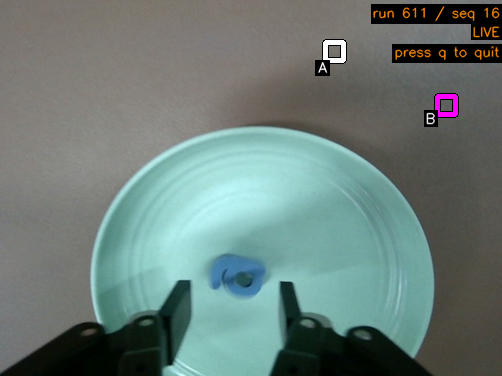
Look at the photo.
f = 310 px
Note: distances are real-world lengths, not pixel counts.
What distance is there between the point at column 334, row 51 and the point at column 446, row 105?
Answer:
About 0.073 meters, straight-line.
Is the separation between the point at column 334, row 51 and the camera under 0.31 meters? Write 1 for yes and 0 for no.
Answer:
1
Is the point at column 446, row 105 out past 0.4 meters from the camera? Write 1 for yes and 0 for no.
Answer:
0
